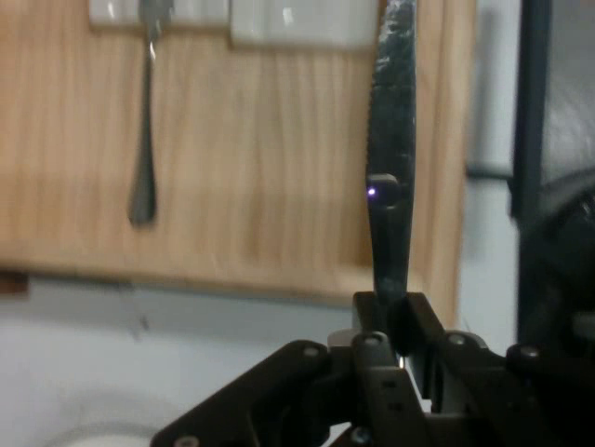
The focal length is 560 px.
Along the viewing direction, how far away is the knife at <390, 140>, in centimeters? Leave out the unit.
17.0
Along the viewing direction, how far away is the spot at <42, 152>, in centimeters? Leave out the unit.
42.8
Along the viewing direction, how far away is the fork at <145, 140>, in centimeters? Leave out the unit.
42.1
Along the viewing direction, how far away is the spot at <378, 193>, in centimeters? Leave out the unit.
17.2
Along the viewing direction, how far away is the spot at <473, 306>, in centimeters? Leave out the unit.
39.9
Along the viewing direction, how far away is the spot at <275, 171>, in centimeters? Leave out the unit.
41.1
